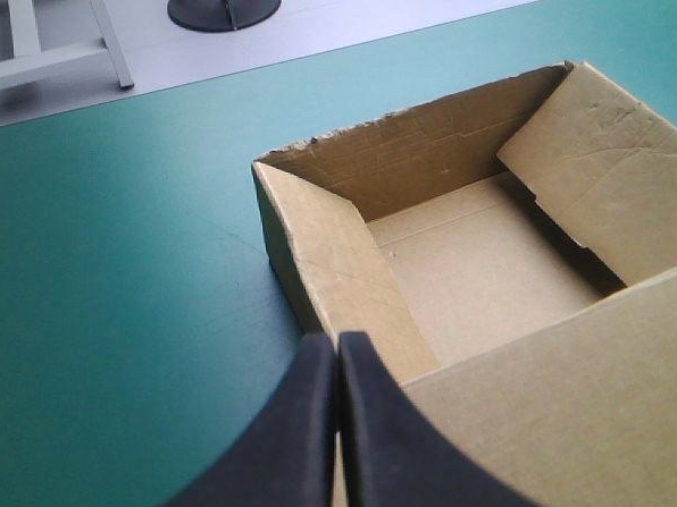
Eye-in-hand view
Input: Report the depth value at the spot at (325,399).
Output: ~0.091 m
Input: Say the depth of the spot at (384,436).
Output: ~0.079 m
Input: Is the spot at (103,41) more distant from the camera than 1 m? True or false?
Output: true
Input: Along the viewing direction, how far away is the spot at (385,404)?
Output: ~0.088 m
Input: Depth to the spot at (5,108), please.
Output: ~2.279 m
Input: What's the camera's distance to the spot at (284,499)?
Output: ~0.064 m
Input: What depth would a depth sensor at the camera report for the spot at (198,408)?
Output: ~0.386 m
